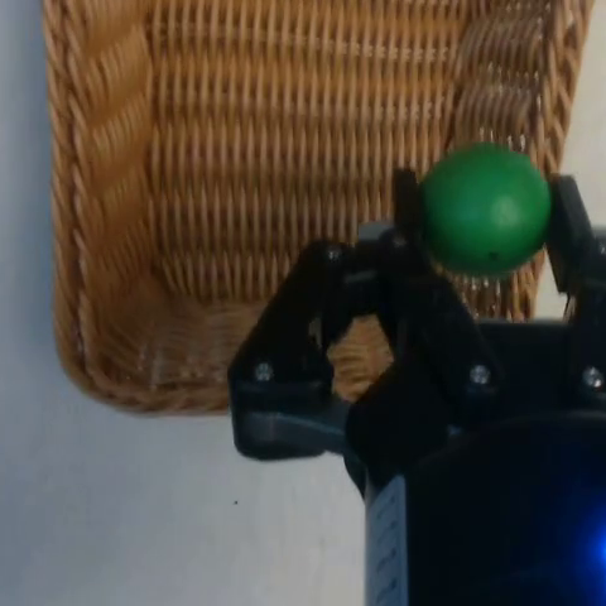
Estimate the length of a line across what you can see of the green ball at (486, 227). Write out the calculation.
True span ≈ 3.8 cm
Edge pixels: (486, 143), (486, 274)
Span in the image = 274 - 143 = 131 px
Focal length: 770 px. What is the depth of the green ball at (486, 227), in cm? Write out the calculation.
Distance = focal length · true span / span in the image = 770 · 3.8 / 131 = 22.3 cm
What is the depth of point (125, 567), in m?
0.417
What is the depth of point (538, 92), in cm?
29.6
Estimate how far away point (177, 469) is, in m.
0.398
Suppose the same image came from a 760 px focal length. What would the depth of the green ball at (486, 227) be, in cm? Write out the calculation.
Distance = focal length · true span / span in the image = 760 · 3.8 / 131 = 22.0 cm
